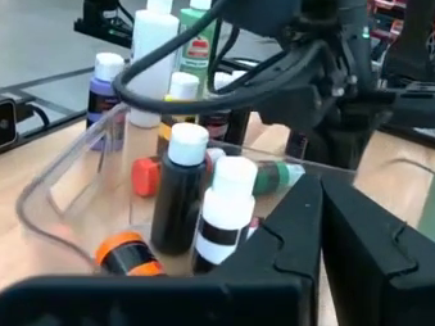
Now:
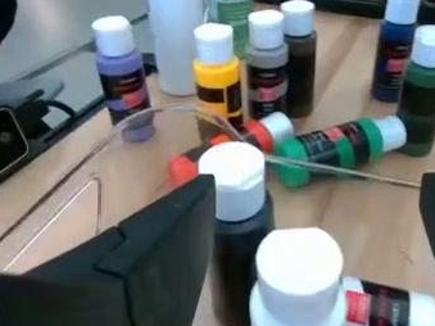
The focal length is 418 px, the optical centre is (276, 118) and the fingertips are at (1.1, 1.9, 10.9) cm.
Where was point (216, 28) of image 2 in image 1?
[186, 76]
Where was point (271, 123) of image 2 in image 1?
[212, 151]
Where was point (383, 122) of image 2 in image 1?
[291, 166]
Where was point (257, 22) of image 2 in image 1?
[216, 79]
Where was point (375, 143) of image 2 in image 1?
[283, 178]
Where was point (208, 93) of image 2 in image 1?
[171, 119]
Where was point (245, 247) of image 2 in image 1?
[189, 181]
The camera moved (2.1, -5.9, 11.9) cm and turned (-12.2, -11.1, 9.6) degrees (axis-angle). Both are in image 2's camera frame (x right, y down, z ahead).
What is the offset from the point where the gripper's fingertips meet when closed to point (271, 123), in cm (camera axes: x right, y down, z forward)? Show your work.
Match in image 1: (212, 151)
Lens distortion: small
With the camera's turn undone = (212, 151) rotated by (12.2, 11.1, -9.6) degrees = (292, 65)
Shift in y = 65 - 123 = -58 px
Pixels from centre = 65 - 118 = -53 px
Depth = (focal length * move down - pixels from centre * move ahead) / shift = (418 * (-5.9) - (-53) * 11.9) / (-58) = (-2466.2 - (-630.7)) / (-58) = -1835.5 / (-58) = 31.6 cm
Right of the camera = (x - centre x) * depth / focal length = (271 - 276) * 31.6 / 418 = -0.4 cm
Down from the camera = (y - centre y) * depth / focal length = (123 - 118) * 31.6 / 418 = 0.4 cm
Offset = (right, down, depth) - fingertips = (-0.4, 0.4, 31.6) - (1.1, 1.9, 10.9) = (-1.5, -1.5, 20.7) cm
Between the fingers? no
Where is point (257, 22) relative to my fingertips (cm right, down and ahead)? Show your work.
Match in image 1: (216, 79)
Lens distortion: small
With the camera's turn undone = (216, 79) rotated by (12.2, 11.1, -9.6) degrees = (283, -9)
Shift in y = -9 - 22 = -31 px
Pixels from centre = -9 - 118 = -127 px
Depth = (focal length * move down - pixels from centre * move ahead) / shift = (418 * (-5.9) - (-127) * 11.9) / (-31) = (-2466.2 - (-1511.3)) / (-31) = -954.9 / (-31) = 30.8 cm
Right of the camera = (x - centre x) * depth / focal length = (257 - 276) * 30.8 / 418 = -1.4 cm
Down from the camera = (y - centre y) * depth / focal length = (22 - 118) * 30.8 / 418 = -7.1 cm
Offset = (right, down, depth) - fingertips = (-1.4, -7.1, 30.8) - (1.1, 1.9, 10.9) = (-2.5, -9.0, 19.9) cm
Between the fingers? no
